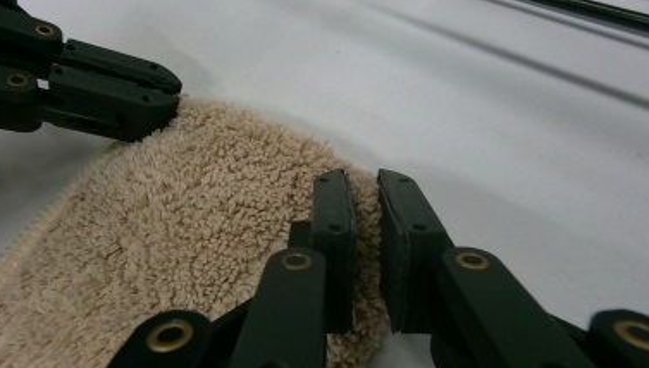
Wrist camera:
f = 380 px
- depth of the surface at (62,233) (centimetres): 12.0
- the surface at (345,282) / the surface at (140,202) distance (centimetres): 7.4
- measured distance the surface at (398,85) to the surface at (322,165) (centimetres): 5.2
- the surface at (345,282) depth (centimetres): 7.3
